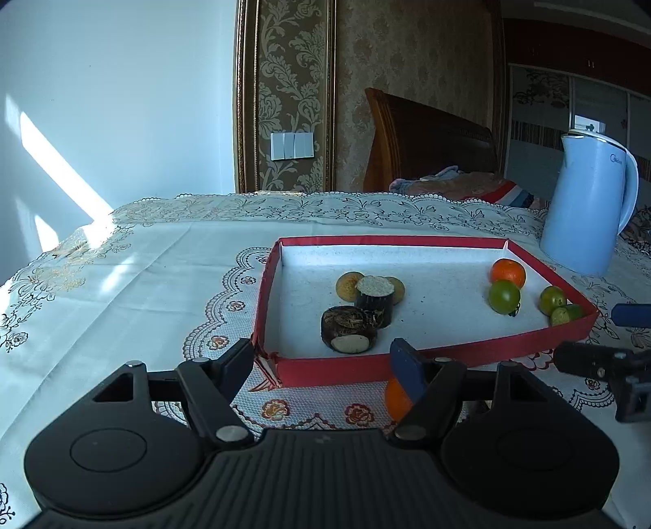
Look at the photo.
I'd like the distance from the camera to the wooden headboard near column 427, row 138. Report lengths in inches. about 55.5 inches
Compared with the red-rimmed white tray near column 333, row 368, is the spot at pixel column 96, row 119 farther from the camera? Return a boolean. true
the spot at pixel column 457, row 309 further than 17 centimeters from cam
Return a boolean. true
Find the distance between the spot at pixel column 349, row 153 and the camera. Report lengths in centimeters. about 120.4 centimeters
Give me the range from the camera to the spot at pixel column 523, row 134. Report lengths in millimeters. about 2741 millimeters
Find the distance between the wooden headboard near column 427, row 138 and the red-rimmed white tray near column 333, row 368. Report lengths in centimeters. about 153.7 centimeters
